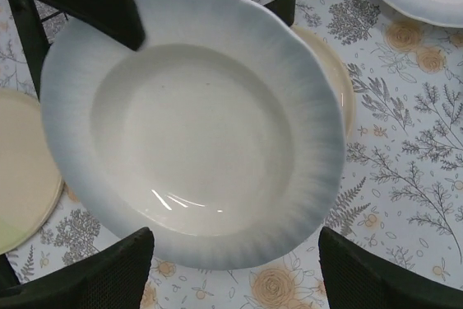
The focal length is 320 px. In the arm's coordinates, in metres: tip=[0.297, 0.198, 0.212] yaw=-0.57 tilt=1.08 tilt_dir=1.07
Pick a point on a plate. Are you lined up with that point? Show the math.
Plate: at (192, 123)
Going straight down, the gripper lands at: (253, 244)
Offset right in the picture ≈ -0.037 m
Offset up in the picture ≈ 0.081 m
Picture right, in the arm's axes = (cos(yaw), sin(yaw)) = (cos(-0.57), sin(-0.57)) = (0.842, -0.540)
Picture up, in the arm's axes = (-sin(yaw), cos(yaw)) = (0.540, 0.842)
Move = offset right × picture right + offset up × picture up = -0.037 × (0.842, -0.540) + 0.081 × (0.540, 0.842) = (0.013, 0.088) m
Target = tip + move = (0.297, 0.198) + (0.013, 0.088) = (0.310, 0.286) m
Distance to move = √(0.013² + 0.088²) = 0.089 m
Lined up (within 0.02 m)? 0.089 ≥ 0.02, so no
